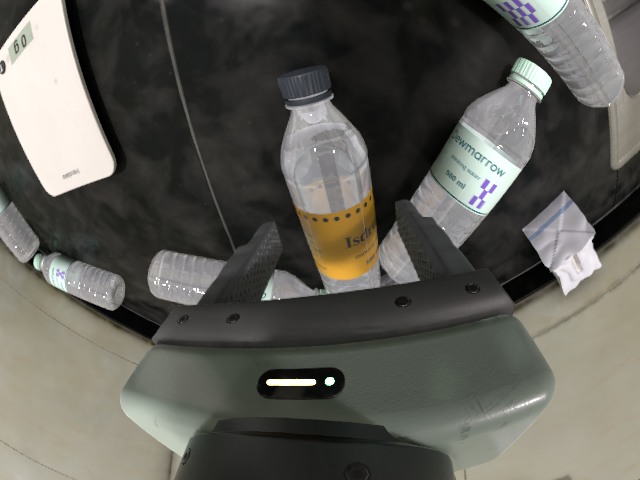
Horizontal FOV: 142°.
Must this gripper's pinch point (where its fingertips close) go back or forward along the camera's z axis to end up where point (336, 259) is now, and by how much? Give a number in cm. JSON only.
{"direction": "forward", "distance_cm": 3.1}

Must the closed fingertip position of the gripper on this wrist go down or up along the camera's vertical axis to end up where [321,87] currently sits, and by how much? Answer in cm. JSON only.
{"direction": "up", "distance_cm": 8.1}

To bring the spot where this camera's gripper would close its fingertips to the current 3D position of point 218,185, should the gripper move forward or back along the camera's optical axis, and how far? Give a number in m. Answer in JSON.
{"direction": "forward", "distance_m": 0.052}

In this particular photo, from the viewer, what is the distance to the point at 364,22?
5.31 inches

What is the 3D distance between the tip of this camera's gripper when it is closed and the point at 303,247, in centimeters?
11.9

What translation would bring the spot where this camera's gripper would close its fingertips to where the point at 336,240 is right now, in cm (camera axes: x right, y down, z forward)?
(0.1, 1.0, 1.4)

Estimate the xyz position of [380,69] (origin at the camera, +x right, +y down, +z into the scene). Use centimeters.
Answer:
(4.5, -12.7, 16.1)

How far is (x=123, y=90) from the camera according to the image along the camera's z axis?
0.515 feet

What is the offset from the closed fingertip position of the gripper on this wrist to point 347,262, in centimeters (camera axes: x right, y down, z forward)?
(1.1, 2.9, 3.3)

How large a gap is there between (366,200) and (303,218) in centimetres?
5.0

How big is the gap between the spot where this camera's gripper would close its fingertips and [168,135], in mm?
174

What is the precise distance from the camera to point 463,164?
16.3 centimetres

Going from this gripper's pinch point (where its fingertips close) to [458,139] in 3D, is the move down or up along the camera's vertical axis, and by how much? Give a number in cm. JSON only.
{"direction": "up", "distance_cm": 6.5}

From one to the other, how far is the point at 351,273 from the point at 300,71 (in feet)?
0.552

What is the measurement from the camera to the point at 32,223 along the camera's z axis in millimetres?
266

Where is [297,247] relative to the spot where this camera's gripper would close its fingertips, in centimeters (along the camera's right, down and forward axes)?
(-3.8, 1.9, 11.3)

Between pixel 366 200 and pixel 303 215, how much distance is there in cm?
4.8

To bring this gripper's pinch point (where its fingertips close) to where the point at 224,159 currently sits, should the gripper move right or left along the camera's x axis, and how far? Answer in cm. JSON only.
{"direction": "left", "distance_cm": 9.9}

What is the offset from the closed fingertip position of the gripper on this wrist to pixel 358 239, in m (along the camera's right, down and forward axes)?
(0.019, 0.009, 0.018)

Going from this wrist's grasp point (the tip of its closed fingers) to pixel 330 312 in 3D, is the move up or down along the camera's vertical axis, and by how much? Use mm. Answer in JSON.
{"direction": "down", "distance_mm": 30}
